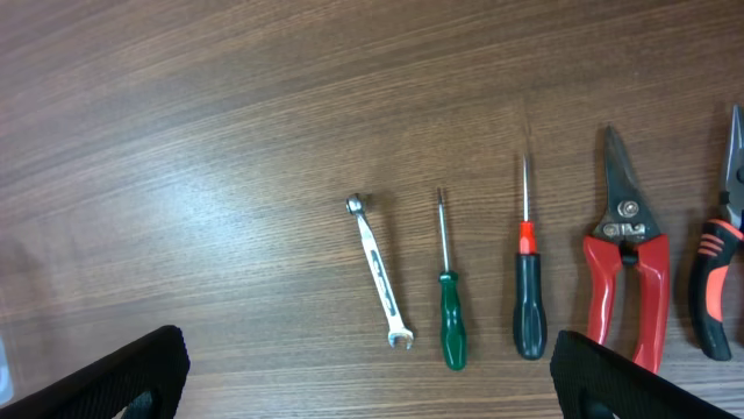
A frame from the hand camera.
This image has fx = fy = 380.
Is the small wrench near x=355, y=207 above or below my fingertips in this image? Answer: above
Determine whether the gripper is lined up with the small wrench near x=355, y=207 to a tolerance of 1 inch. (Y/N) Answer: N
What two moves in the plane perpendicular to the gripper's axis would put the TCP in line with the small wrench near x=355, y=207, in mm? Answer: left: 11 millimetres, down: 45 millimetres
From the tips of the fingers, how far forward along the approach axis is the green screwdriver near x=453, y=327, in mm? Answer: 146 millimetres
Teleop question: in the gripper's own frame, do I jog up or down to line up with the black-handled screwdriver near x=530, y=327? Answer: down
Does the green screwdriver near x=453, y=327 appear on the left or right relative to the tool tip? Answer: right
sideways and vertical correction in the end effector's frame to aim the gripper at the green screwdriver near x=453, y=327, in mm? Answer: right: 62 millimetres, down: 125 millimetres
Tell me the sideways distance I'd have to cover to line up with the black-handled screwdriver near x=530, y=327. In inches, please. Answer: right: 4.5 inches
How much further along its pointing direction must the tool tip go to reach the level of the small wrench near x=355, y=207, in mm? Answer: 184 millimetres
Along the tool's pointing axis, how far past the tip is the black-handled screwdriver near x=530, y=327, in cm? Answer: 13.4 centimetres
